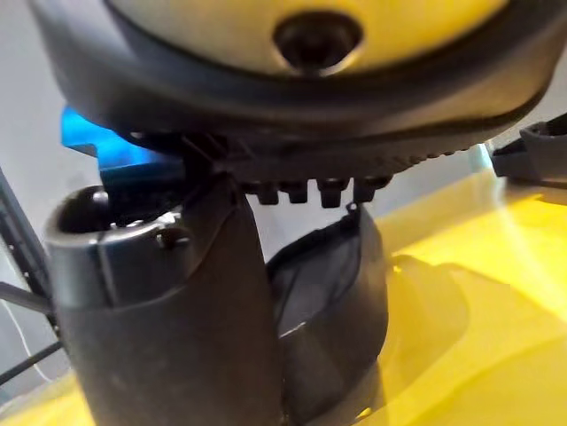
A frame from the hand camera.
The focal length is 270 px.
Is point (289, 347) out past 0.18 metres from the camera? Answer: no
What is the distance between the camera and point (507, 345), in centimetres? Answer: 9.7 centimetres
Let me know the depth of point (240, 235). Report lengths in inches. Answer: 2.6 inches
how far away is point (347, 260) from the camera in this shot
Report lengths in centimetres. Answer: 11.0 centimetres
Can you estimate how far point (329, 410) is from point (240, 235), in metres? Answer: 0.077 metres
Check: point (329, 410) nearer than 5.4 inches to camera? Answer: yes
